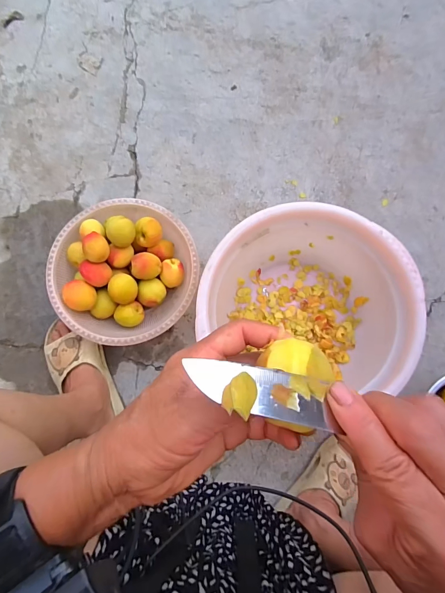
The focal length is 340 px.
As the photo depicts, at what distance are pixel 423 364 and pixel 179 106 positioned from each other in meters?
0.78

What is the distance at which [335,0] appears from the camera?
2.755ft

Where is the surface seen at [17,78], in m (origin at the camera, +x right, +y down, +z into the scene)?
(-0.482, -0.512, 0.790)

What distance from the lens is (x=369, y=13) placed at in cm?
82.9

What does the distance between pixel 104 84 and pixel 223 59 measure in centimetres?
29.0

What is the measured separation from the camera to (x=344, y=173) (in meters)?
0.75

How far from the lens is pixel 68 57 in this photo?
805 mm

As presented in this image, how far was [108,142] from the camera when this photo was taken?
762 millimetres

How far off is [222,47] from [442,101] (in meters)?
0.54

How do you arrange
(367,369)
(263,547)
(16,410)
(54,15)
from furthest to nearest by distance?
(54,15), (367,369), (263,547), (16,410)

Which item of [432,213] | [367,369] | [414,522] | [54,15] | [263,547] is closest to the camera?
[414,522]

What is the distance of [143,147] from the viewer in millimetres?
760

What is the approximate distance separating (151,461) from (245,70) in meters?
0.89

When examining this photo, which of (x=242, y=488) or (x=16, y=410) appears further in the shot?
(x=242, y=488)

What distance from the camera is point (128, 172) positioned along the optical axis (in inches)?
29.52

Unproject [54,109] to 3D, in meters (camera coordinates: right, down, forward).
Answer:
(-0.389, -0.434, 0.778)

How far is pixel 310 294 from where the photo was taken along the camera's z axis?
0.69 m

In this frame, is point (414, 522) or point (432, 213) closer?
point (414, 522)

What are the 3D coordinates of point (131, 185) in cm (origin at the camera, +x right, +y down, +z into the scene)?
(-20.2, -24.4, 74.3)

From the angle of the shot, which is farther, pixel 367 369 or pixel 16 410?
pixel 367 369

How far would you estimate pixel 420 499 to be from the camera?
16.2 centimetres

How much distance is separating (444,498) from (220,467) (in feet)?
1.76

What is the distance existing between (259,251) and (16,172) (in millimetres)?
563
